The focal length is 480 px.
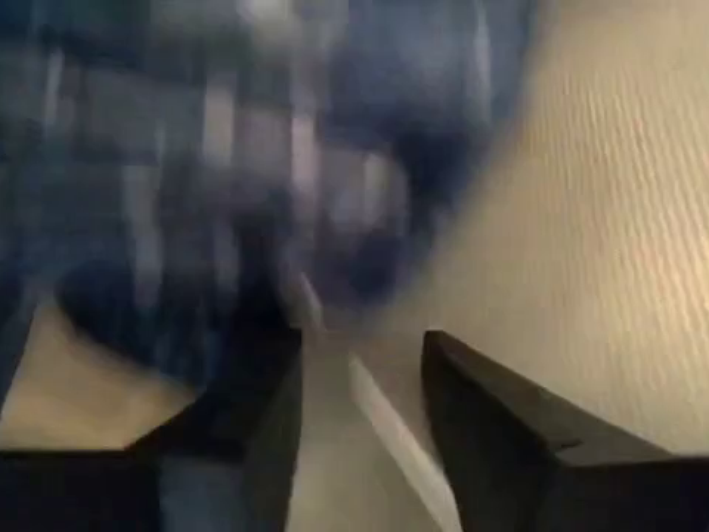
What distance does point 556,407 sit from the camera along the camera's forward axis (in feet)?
0.224

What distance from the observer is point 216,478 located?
43 mm

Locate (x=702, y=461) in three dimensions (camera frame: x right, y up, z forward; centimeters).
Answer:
(2.9, -1.6, 4.1)

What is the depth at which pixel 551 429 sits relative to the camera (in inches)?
2.48

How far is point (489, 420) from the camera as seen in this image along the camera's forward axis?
76 millimetres

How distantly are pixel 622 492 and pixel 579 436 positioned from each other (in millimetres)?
11

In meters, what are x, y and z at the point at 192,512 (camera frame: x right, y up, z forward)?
(-0.013, -0.020, 0.038)

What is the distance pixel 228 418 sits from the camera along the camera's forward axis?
6.2 centimetres

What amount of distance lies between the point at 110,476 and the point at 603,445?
0.174ft

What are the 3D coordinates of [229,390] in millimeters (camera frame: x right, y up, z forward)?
(-18, -18, 70)

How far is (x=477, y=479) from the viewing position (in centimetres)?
8.0

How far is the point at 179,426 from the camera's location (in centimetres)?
6.0

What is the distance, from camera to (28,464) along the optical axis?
0.034 m

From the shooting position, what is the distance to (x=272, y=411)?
0.066m
